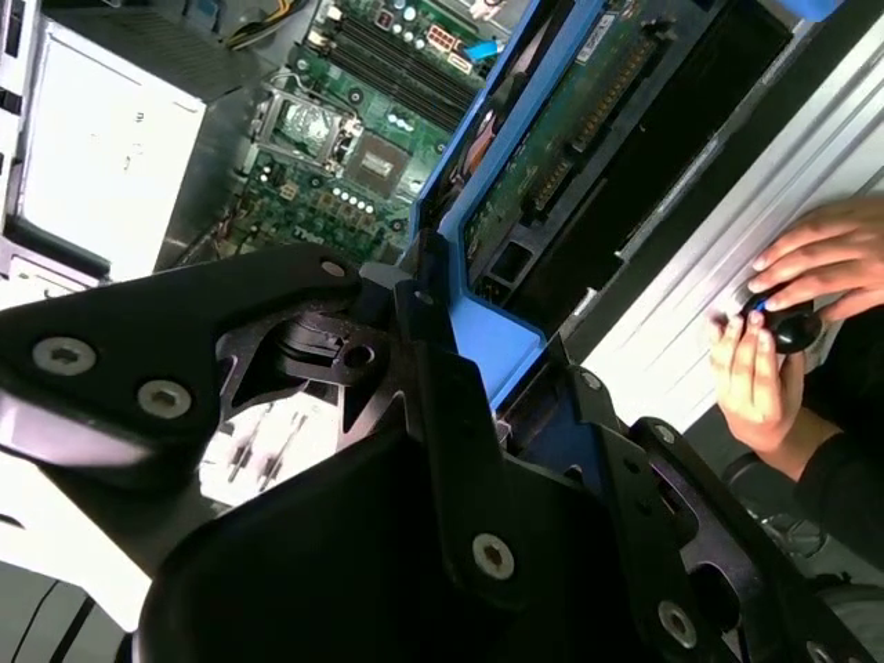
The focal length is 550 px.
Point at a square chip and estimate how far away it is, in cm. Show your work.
Position in the image: (376, 166)
Endpoints: (355, 152), (400, 176)
Size in pixels = sqrt((400 - 355)^2 + (176 - 152)^2) = 51 px
Real size: about 4.0 cm
Depth = focal length * real size / size in pixels = 550 * 4.0 / 51 = 43.1 cm
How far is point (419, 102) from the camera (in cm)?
40.5
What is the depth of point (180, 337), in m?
0.077
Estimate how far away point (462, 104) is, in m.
0.405
